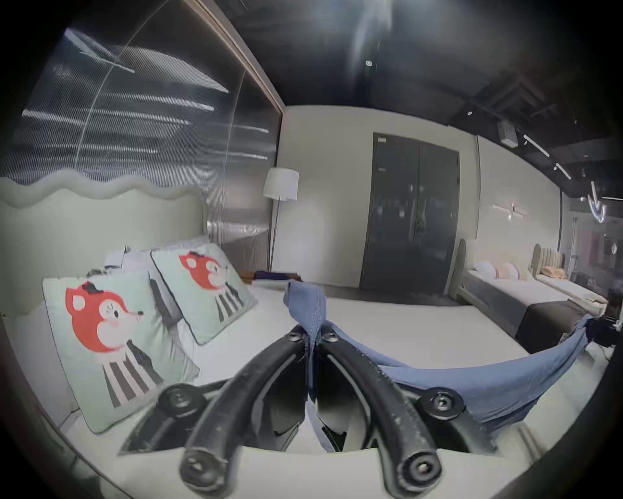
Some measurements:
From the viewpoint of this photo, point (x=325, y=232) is 256.7 cm away.
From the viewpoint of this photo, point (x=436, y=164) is 214.7 cm away.
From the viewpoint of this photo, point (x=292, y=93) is 222.9 cm away.
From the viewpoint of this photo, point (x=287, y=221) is 261.6 cm away.
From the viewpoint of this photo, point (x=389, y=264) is 251.4 cm away.
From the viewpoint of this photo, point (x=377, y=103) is 203.6 cm away.
